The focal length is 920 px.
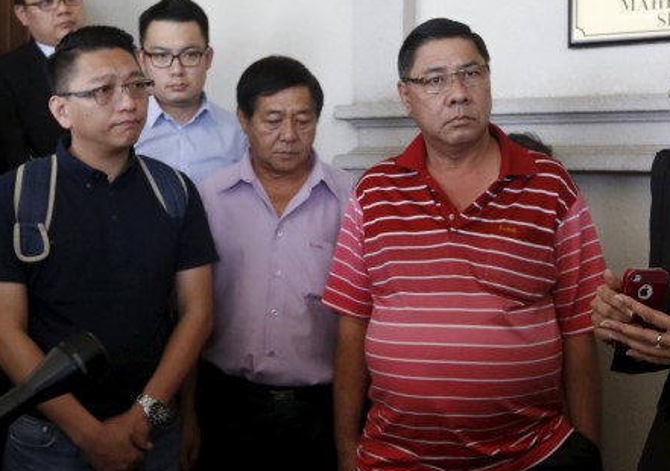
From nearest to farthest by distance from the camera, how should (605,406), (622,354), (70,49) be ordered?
(622,354) → (70,49) → (605,406)

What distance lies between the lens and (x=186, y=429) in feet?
8.29

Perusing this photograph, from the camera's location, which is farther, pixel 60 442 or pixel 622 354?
pixel 60 442

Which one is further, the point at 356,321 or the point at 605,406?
the point at 605,406

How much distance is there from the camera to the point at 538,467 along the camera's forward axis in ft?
6.34

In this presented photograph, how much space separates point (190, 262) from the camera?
2250mm

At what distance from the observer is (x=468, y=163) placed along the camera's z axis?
2068 mm

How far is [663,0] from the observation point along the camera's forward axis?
2.59m

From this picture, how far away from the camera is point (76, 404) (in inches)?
80.4

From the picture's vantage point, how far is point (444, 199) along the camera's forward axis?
6.53ft

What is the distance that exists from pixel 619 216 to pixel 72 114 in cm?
156

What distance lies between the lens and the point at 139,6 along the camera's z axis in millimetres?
3866

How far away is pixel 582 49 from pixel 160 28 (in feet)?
4.31

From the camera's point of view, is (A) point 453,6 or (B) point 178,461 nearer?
(B) point 178,461

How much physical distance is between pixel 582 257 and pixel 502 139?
12.9 inches

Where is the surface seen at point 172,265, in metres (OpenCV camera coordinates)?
(-0.39, 0.07, 2.22)

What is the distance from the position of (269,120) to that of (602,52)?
1.04 metres

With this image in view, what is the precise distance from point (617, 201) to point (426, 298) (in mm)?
1030

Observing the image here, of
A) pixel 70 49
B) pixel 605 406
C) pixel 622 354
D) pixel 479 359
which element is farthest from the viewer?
pixel 605 406

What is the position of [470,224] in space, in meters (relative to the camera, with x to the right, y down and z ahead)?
(0.29, -0.02, 1.95)

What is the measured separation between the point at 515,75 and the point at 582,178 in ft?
1.33

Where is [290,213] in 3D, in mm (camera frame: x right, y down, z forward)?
(-117, -60, 2466)

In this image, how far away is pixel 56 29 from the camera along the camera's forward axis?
10.8ft
